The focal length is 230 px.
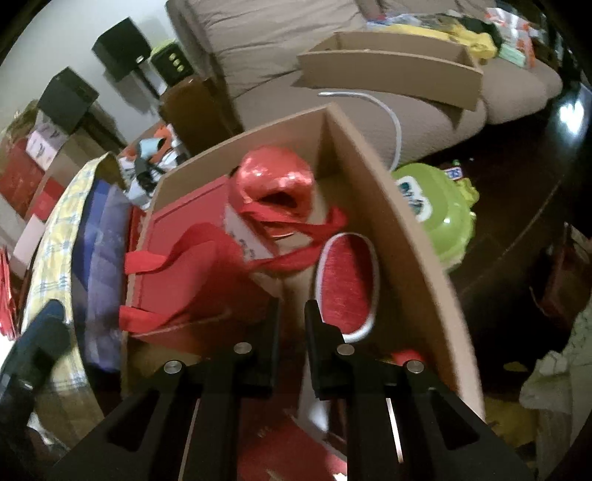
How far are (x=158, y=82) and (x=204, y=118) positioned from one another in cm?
79.6

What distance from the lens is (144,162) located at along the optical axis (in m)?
0.506

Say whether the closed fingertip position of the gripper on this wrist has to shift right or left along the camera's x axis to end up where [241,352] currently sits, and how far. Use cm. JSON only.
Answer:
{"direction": "left", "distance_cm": 1.9}

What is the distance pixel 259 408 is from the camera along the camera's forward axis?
16.2 cm

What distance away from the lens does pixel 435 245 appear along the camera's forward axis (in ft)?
1.019

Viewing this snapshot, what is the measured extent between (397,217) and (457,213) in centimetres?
26.9

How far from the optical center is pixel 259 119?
0.417 m

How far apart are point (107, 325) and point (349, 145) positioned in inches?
11.67

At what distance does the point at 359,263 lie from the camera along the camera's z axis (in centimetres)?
20.5

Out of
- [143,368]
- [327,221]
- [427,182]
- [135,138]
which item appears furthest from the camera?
[135,138]

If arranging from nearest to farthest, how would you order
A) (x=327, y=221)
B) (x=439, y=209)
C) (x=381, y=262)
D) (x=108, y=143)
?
1. (x=381, y=262)
2. (x=327, y=221)
3. (x=439, y=209)
4. (x=108, y=143)

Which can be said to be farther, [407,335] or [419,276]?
[407,335]

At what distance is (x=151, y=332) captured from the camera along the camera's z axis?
128 mm

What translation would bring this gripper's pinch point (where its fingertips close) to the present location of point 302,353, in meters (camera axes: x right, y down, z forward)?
(0.010, 0.058, 0.054)

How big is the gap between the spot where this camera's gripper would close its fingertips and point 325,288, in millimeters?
76

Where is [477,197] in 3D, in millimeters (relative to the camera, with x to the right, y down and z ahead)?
(346, -88, 310)

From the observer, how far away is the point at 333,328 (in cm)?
9.3

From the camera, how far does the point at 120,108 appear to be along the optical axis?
0.677 m

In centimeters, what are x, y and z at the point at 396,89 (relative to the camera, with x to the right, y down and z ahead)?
(20.2, -29.8, 32.7)

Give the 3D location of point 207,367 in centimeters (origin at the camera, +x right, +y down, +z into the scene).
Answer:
(-3.0, 4.4, 7.0)

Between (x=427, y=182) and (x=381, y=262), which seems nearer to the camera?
(x=381, y=262)

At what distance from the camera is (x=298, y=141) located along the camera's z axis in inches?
9.96

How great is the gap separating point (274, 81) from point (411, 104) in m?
0.381

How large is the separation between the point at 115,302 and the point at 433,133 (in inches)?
22.09

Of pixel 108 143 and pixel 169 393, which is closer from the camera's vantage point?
pixel 169 393

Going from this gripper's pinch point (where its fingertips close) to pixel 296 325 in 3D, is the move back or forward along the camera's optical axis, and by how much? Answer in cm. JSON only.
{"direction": "forward", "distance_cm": 7.2}

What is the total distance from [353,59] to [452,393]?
47.7cm
